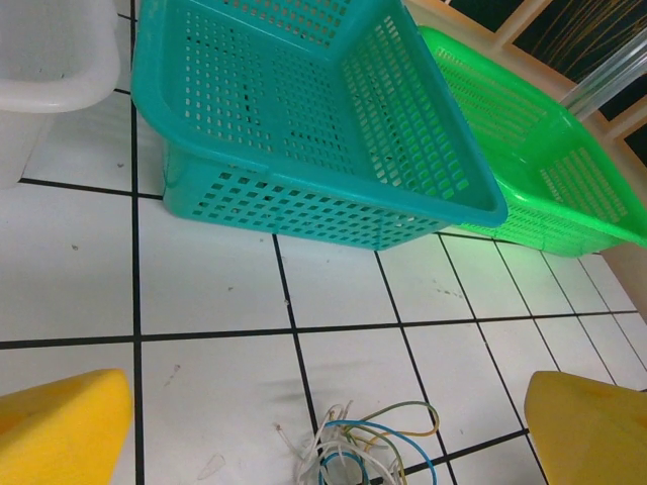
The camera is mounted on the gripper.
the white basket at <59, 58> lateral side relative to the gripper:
Left
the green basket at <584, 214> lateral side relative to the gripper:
Right
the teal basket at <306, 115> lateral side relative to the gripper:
Left
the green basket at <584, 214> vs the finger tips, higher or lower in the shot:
Higher
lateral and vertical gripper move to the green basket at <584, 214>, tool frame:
Right by 0.26 m, down by 0.08 m
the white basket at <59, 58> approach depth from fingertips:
0.14 m
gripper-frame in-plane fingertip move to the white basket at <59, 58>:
Left by 0.13 m, up by 0.07 m
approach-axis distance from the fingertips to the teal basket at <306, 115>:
0.36 m
